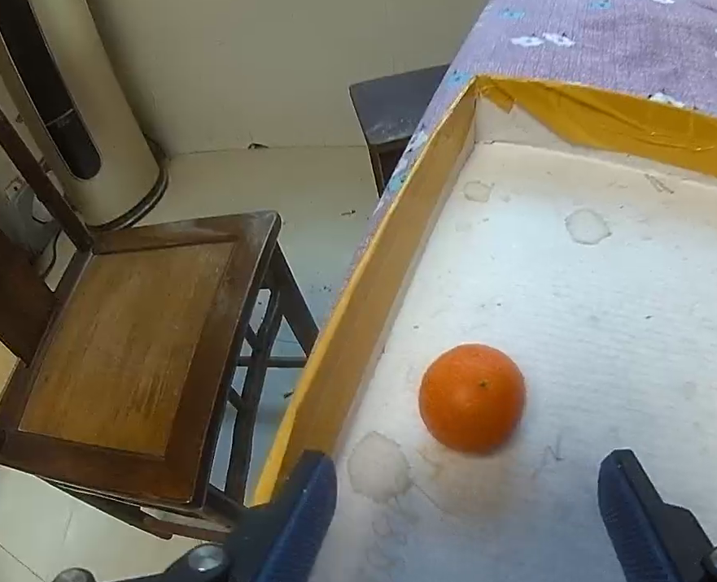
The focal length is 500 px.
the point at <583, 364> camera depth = 173 mm
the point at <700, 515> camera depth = 127 mm
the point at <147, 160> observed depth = 1709 mm
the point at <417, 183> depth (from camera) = 201 mm
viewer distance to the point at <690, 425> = 148 mm
